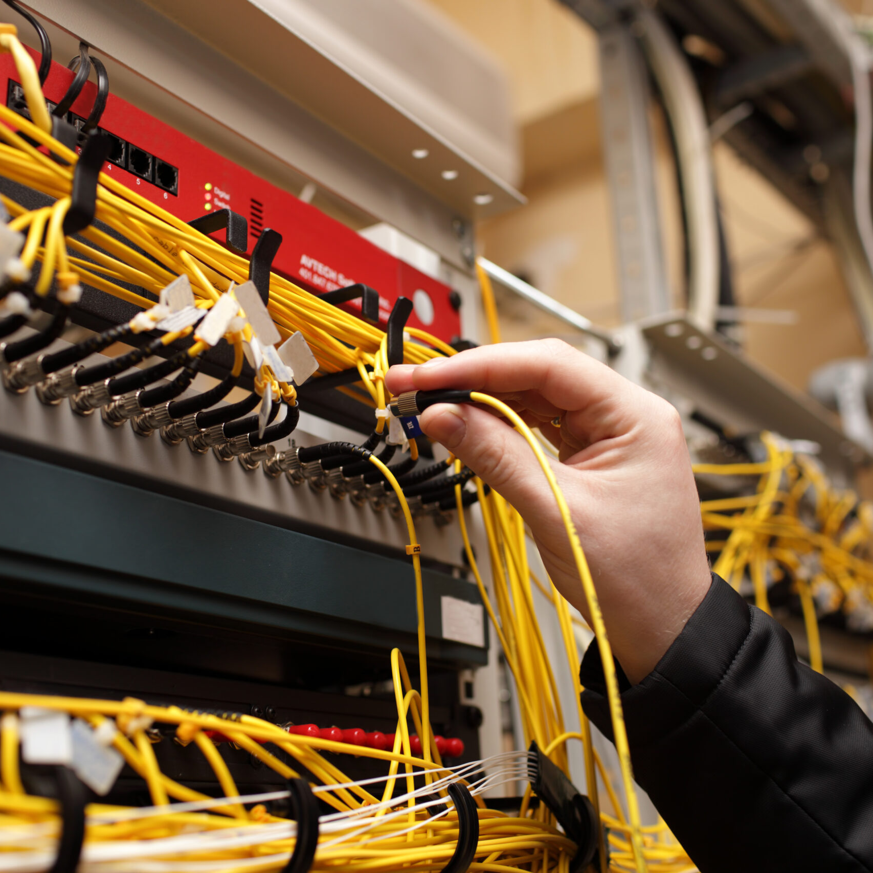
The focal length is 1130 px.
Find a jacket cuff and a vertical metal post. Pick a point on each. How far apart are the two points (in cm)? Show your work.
Jacket cuff: at (673, 670), depth ~ 52.4 cm
Vertical metal post: at (631, 176), depth ~ 115.2 cm
Difference across the image ~ 39.0 cm
Depth difference = 115.2 - 52.4 = 62.8 cm
Total distance = sqrt(difference across the image**2 + depth difference**2) = sqrt(39.0**2 + 62.8**2) = 73.9 cm
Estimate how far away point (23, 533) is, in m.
0.446
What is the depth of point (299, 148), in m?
0.708
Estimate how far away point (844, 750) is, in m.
0.541
